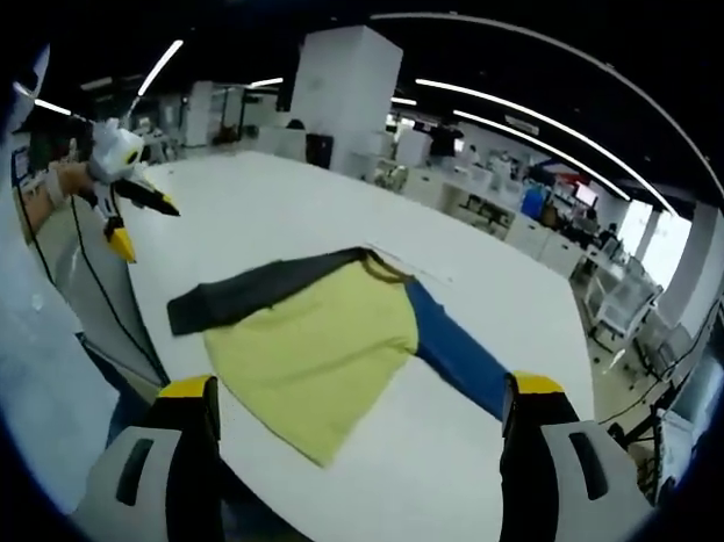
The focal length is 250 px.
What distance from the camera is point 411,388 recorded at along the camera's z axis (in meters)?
0.329

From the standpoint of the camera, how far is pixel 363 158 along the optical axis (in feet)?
10.190

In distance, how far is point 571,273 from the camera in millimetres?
1728

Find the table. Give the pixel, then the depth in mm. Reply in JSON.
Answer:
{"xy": [259, 208], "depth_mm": 759}

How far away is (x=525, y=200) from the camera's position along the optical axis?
6.458 ft

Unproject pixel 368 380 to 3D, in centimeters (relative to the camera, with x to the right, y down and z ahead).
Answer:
(1.0, 15.6, 32.8)

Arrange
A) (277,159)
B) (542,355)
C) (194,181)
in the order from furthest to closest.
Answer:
(277,159) → (194,181) → (542,355)

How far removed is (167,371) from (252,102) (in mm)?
7731

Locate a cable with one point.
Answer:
(102, 287)

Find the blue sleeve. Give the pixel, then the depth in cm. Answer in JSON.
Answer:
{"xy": [458, 358], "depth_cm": 38.8}

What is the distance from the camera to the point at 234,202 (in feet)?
2.519

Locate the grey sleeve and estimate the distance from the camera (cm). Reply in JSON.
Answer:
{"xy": [248, 295], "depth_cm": 39.4}

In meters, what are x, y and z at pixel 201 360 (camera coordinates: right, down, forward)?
(-0.231, 0.129, 0.284)

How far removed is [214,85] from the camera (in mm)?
4326

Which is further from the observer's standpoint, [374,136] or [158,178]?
[374,136]

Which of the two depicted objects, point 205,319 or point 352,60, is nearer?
point 205,319

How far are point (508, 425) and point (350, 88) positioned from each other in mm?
3233

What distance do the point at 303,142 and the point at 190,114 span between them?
18.031 ft

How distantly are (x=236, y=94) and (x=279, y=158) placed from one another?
6.162m

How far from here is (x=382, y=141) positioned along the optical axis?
251.6cm

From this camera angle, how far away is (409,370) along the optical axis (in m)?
0.356
